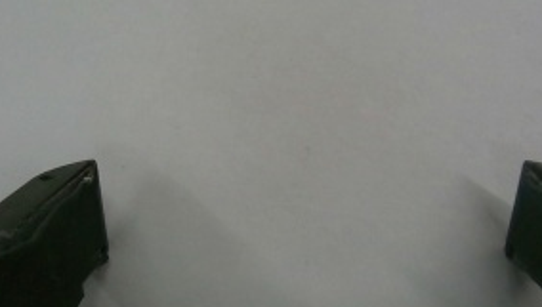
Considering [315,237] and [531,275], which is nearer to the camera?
[531,275]

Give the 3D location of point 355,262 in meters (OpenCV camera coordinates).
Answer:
(0.021, 0.027, 0.102)

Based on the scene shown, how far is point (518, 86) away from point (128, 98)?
0.109 metres

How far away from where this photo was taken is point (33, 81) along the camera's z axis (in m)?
0.117

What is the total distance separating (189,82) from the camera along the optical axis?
0.117m

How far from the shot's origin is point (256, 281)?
0.100m

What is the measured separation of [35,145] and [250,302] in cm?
7.0

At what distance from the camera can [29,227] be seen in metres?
0.062

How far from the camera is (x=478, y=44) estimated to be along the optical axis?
0.397 feet

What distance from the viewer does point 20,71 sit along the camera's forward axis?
0.117 m

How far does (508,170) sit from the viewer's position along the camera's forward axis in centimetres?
10.9

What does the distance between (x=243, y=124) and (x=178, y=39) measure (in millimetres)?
34

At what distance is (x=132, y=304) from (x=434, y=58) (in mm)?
104

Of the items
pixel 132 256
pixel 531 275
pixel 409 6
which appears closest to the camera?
pixel 531 275

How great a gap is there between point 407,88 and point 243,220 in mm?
58

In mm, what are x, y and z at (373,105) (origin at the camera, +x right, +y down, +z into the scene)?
(28, -13, 115)

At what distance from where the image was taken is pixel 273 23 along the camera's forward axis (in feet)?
0.405

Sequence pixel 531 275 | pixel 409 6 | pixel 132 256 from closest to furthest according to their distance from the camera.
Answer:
pixel 531 275
pixel 132 256
pixel 409 6

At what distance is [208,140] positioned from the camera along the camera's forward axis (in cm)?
11.1

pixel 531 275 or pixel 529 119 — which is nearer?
pixel 531 275

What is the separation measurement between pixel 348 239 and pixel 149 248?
0.161 ft

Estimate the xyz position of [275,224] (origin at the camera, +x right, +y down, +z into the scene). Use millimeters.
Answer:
(1, 18, 104)
